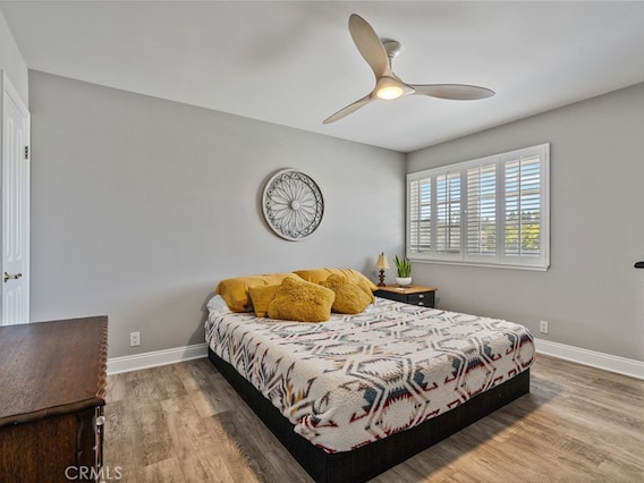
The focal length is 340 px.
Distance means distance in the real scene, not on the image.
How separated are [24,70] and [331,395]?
329 centimetres

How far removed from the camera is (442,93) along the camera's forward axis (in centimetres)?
242

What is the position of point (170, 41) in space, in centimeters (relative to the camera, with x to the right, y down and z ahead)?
(-105, -139, 238)

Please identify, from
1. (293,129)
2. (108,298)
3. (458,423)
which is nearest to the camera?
(458,423)

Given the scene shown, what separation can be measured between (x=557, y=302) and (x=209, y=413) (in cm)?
343

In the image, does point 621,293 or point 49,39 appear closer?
point 49,39

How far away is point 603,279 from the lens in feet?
10.1

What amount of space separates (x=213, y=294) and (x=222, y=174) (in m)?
1.27

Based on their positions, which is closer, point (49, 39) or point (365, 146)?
point (49, 39)

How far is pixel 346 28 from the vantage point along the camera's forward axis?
219cm

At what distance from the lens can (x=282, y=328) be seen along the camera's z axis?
2.65m

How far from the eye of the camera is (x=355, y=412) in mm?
1602

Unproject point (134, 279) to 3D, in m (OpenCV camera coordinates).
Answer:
(-1.74, 0.35, 3.20)

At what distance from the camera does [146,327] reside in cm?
326

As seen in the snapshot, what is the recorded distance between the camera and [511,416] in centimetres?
229

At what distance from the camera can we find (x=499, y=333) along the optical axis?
2.41m

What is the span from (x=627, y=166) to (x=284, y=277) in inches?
134

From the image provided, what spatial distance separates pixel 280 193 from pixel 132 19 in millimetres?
2100

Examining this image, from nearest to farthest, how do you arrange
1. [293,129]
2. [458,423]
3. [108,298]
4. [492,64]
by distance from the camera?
[458,423] → [492,64] → [108,298] → [293,129]

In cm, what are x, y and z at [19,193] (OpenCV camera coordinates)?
(-222, -35, 256)

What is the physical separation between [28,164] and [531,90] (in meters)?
4.28

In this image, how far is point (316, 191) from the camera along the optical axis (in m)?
4.24

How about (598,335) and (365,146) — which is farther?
(365,146)
